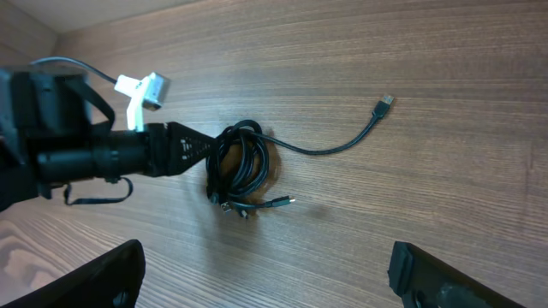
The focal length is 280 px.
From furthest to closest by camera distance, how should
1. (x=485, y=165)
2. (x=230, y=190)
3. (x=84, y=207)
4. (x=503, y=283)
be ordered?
(x=84, y=207) > (x=230, y=190) > (x=485, y=165) > (x=503, y=283)

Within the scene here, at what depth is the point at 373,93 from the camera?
36.7 cm

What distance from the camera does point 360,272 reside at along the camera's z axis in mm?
313

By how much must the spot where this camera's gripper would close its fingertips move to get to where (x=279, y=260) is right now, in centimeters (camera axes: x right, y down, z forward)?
(1.1, 10.3, 26.2)

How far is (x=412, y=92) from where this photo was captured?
34.6cm

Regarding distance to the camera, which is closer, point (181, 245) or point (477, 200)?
point (477, 200)

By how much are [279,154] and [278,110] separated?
7.0 centimetres

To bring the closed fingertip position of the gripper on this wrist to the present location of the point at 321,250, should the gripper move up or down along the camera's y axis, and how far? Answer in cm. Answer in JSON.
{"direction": "down", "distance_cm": 8.4}

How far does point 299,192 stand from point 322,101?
0.441 feet

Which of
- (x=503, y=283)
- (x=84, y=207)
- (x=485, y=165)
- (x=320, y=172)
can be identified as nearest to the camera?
(x=503, y=283)

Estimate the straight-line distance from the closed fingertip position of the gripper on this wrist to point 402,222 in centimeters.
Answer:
26.4

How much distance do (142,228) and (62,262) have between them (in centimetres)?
21.6

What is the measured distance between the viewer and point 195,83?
20.56 inches

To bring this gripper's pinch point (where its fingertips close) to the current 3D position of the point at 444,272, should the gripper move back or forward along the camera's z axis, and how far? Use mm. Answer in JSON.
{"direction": "back", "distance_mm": 24}

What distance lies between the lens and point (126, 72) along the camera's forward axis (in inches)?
24.92

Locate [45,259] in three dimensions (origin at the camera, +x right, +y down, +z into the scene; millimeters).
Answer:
(-461, 218, 563)

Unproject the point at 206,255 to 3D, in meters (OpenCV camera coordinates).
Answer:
(-0.094, 0.149, 0.405)

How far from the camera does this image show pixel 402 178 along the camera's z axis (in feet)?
1.06

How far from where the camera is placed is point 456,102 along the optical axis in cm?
32.1

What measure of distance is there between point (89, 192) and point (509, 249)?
0.67 m

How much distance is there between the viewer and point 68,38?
821 millimetres

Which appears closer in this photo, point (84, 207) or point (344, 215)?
point (344, 215)

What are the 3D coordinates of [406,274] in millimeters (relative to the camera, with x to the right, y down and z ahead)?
(43, 38, 87)

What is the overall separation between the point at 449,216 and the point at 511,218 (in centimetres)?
5.2

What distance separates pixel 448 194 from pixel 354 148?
115 millimetres

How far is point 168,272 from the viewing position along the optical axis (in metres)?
0.42
